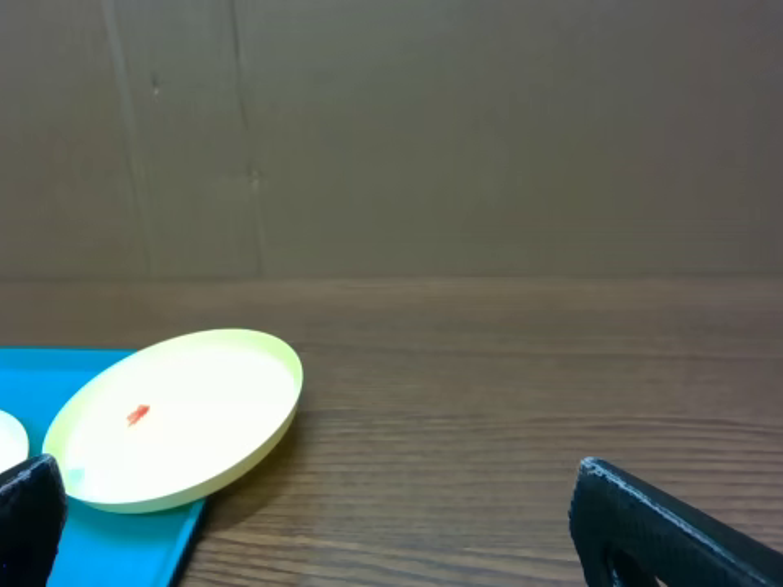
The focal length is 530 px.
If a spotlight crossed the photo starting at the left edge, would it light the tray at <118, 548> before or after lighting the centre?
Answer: before
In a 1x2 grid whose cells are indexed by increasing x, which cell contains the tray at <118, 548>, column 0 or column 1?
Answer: column 0
